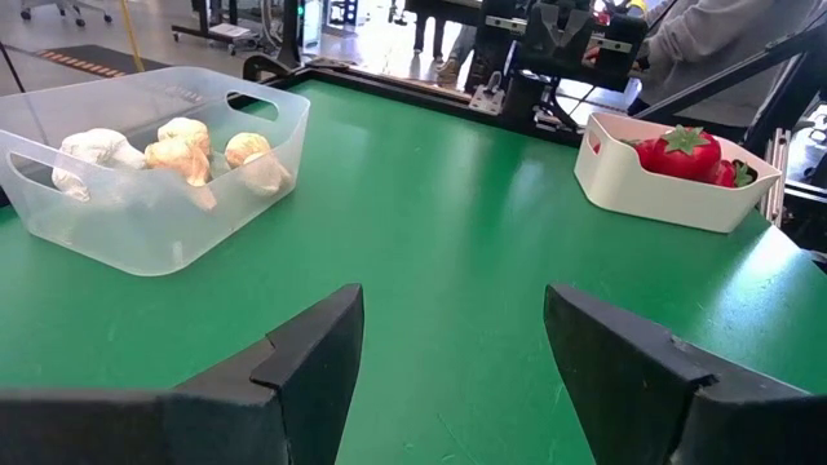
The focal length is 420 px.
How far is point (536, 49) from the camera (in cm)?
46.9
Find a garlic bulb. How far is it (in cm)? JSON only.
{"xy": [185, 128], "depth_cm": 36.3}
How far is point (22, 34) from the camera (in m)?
3.38
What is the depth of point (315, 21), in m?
4.29
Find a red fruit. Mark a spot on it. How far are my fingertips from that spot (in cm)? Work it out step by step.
Where the fingertips would meet: at (455, 310), depth: about 11.0 cm
Red fruit: at (688, 149), depth: about 46.0 cm
Ahead = object depth - fingertip depth = 46.0 - 11.0 = 35.0 cm
Right of the fingertips: about 29.1 cm
Down from the fingertips: about -11.7 cm
Straight-line distance = sqrt(ahead^2 + right^2 + down^2) = sqrt(35.0^2 + 29.1^2 + (-11.7)^2) = 47.0 cm
